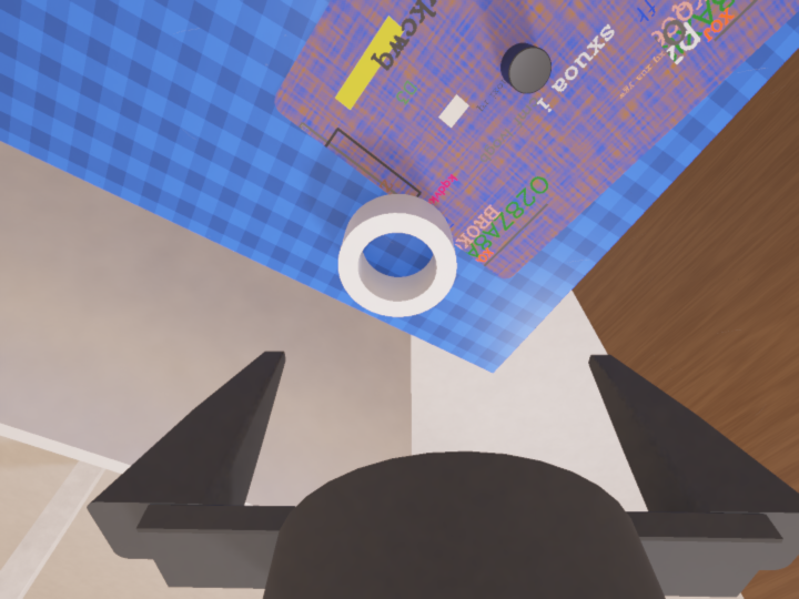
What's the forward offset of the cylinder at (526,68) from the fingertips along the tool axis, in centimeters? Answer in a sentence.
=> Projected onto the approach axis, the distance from the fingertips to the cylinder at (526,68) comes to 27 centimeters.
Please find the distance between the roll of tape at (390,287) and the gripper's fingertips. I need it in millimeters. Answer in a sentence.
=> The straight-line distance between the gripper tips and the roll of tape at (390,287) is 330 millimeters.
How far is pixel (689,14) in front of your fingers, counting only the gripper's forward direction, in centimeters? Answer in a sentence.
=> The gripper's remaining advance to be level with pixel (689,14) is 31 centimeters.
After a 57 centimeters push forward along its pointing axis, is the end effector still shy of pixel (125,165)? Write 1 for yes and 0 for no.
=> 0
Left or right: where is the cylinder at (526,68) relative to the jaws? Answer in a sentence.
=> The cylinder at (526,68) is positioned to the gripper's right.
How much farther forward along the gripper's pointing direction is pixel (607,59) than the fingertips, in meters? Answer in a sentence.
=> Pixel (607,59) lies ahead of the gripper tips, along the gripper axis, by 0.31 meters.
